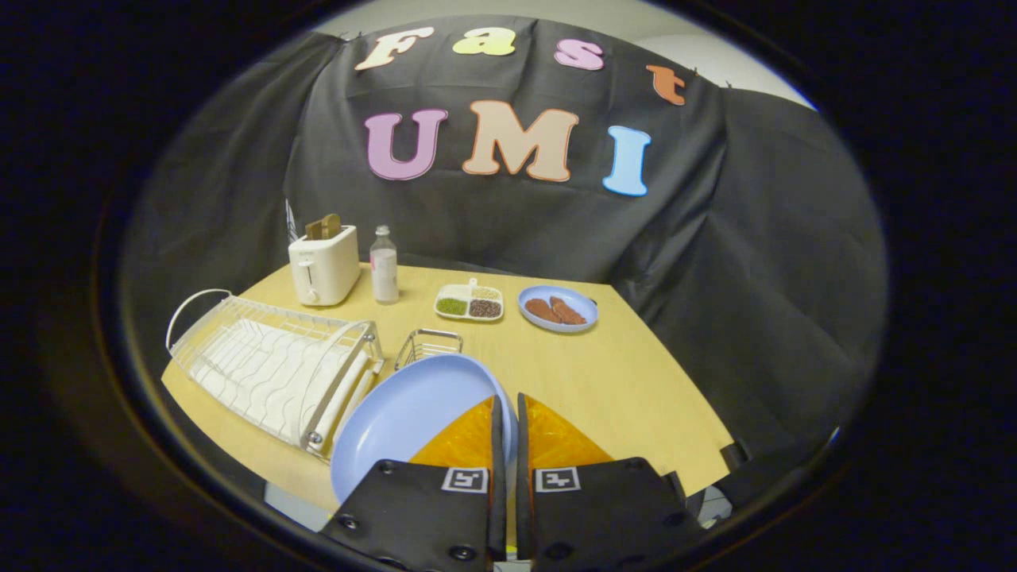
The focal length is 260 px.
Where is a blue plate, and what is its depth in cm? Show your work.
Position in the image: (577, 300)
Endpoints: (518, 301), (597, 317)
Apparent size = sqrt((597 - 518)^2 + (317 - 301)^2) = 81 px
True size: about 20.1 cm
Depth = focal length * true size / apparent size = 260 * 20.1 / 81 = 64.5 cm
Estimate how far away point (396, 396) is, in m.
0.218
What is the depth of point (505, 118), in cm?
64.2
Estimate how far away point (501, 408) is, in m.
0.122
